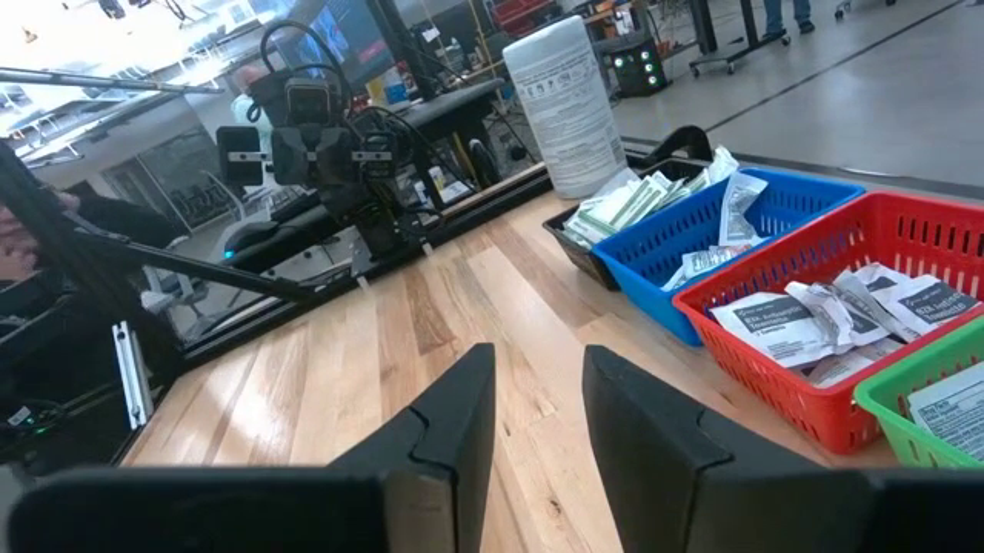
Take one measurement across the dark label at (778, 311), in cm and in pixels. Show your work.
Physical size ≈ 3.5 cm
Edges: (741, 322), (802, 305)
Size in the image = √((802 - 741)² + (322 - 305)²) = 63 px
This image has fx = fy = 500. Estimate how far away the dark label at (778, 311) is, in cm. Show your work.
Depth = focal length · physical size / size in the image = 500 · 3.5 / 63 = 27.8 cm
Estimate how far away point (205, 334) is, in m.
0.778
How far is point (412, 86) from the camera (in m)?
1.357
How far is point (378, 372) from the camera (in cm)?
49.1
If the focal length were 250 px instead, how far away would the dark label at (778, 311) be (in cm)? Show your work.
Depth = focal length · physical size / size in the image = 250 · 3.5 / 63 = 13.9 cm
